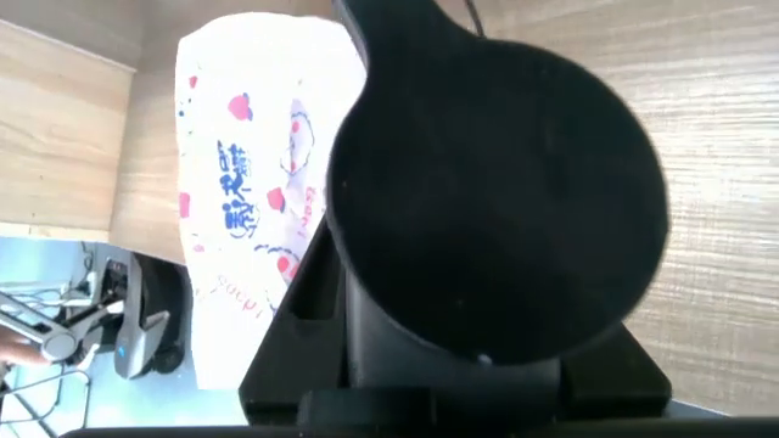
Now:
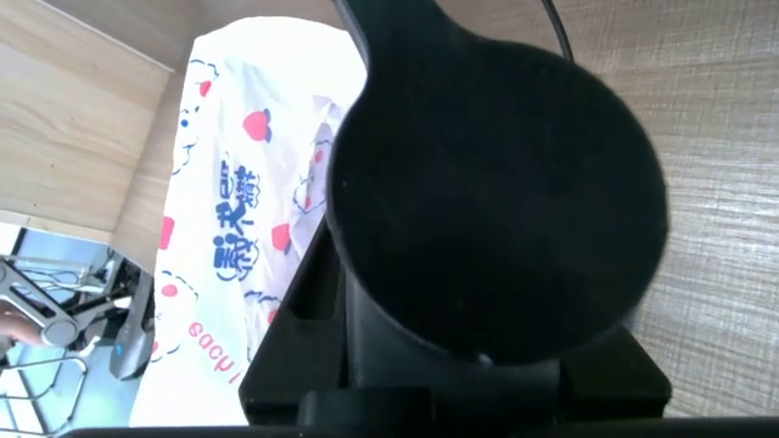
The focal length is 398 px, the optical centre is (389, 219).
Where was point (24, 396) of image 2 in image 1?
[29, 418]
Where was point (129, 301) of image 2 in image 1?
[121, 305]
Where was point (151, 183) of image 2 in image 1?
[136, 178]
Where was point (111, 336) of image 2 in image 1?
[110, 342]
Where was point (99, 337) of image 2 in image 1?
[98, 345]
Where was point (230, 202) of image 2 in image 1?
[230, 174]
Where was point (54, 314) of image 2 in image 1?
[49, 329]
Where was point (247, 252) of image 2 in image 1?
[250, 213]
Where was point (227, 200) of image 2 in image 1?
[227, 172]
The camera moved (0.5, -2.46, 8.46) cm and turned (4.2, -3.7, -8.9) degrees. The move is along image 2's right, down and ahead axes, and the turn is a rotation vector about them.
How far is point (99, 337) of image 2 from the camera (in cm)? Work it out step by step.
In image 1: (98, 345)
Lens distortion: small
Without the rotation = (98, 345) rotated by (-4.2, 3.7, 8.9) degrees = (113, 327)
Shift in x = 113 - 99 = 14 px
Pixels from centre = 113 - 389 = -276 px
Depth = (focal length · move right - pixels from centre · move ahead) / shift = (398 · 0.5 - (-276) · 8.46) / 14 = (199 - (-2334.96)) / 14 = 2533.96 / 14 = 181.0 cm
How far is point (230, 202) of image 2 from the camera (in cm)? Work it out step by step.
In image 1: (230, 174)
Lens distortion: small
Without the rotation = (230, 174) rotated by (-4.2, 3.7, 8.9) degrees = (266, 183)
Shift in x = 266 - 230 = 36 px
Pixels from centre = 266 - 389 = -123 px
Depth = (focal length · move right - pixels from centre · move ahead) / shift = (398 · 0.5 - (-123) · 8.46) / 36 = (199 - (-1040.58)) / 36 = 1239.58 / 36 = 34.4 cm
